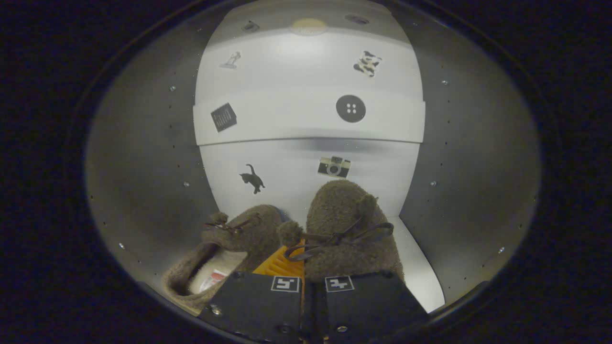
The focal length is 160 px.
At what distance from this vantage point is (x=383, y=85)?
156mm

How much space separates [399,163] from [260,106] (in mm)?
213

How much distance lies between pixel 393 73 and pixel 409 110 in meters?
0.066

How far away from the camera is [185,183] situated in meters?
0.170

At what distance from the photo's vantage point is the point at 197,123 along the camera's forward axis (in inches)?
6.96

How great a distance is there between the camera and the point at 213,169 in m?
0.216

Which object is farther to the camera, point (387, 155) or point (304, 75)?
point (387, 155)

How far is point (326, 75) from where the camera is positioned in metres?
0.155

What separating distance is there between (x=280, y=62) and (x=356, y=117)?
0.132m

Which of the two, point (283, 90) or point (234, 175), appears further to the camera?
point (234, 175)

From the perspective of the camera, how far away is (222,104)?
0.168 meters

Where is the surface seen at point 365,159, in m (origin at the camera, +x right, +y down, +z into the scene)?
(0.075, -0.030, 0.204)

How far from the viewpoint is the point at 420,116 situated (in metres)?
0.170

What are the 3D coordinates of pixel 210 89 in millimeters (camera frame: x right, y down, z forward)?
(-144, -147, 155)

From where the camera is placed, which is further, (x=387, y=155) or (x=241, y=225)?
(x=387, y=155)

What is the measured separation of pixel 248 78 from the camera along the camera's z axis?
0.154 metres

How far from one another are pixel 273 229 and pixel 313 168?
0.106 metres

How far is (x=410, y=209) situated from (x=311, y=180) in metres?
0.177

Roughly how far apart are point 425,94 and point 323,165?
7.99 inches

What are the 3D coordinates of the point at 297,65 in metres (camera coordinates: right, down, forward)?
(-0.017, -0.165, 0.148)

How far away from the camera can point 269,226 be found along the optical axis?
183mm
